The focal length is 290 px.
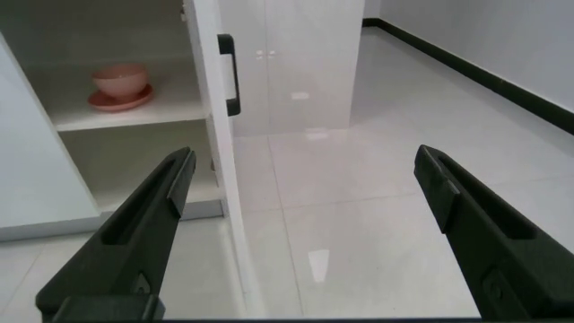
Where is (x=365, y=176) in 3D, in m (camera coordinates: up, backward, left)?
(-0.048, -1.129, -0.311)

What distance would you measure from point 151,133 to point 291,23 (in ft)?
2.249

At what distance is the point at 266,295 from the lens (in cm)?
77.4

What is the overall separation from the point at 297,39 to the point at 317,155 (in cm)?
48.0

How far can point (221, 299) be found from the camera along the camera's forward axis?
0.769 meters

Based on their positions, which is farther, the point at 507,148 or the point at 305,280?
the point at 507,148

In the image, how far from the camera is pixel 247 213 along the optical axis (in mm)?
983

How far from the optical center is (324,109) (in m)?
1.387

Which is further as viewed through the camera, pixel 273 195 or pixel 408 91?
pixel 408 91

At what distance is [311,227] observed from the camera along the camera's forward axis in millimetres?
942

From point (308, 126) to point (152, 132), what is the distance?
70.4cm

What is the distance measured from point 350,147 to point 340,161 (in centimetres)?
11.6

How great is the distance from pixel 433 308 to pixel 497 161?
792 mm

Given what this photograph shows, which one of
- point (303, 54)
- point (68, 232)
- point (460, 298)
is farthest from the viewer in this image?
point (303, 54)

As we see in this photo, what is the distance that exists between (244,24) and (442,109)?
111.0 cm

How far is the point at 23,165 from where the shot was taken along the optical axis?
29.30 inches

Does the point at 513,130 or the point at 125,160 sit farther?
the point at 513,130

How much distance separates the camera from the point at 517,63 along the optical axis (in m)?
1.586

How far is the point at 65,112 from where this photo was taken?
77.0 cm

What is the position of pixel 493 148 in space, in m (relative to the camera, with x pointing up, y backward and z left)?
(0.070, -1.276, -0.923)

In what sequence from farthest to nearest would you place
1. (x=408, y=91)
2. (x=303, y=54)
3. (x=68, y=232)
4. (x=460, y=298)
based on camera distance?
1. (x=408, y=91)
2. (x=303, y=54)
3. (x=68, y=232)
4. (x=460, y=298)

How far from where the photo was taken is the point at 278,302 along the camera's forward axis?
0.755 m

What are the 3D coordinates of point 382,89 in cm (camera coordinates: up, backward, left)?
(44.3, -172.1, -57.7)
